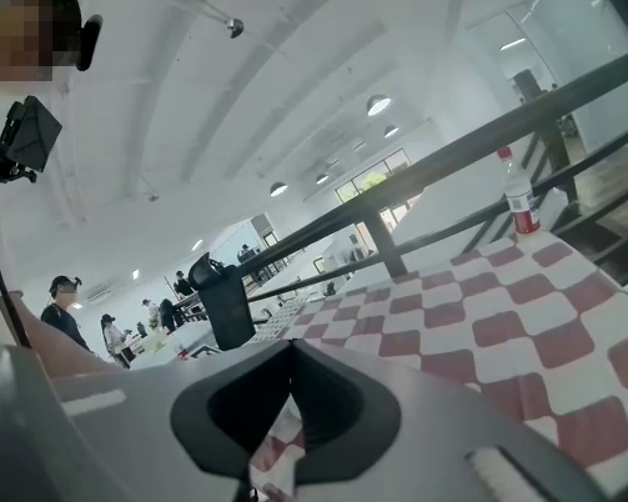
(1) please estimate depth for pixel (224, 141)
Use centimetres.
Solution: Roughly 366.8 centimetres from the viewpoint.
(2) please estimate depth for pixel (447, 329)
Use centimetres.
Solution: Roughly 32.4 centimetres from the viewpoint.
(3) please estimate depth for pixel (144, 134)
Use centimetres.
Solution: Roughly 215.3 centimetres from the viewpoint.
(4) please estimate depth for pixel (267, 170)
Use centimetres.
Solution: Roughly 567.2 centimetres from the viewpoint.
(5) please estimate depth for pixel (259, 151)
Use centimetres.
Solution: Roughly 464.8 centimetres from the viewpoint.
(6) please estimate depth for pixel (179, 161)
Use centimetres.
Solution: Roughly 335.0 centimetres from the viewpoint.
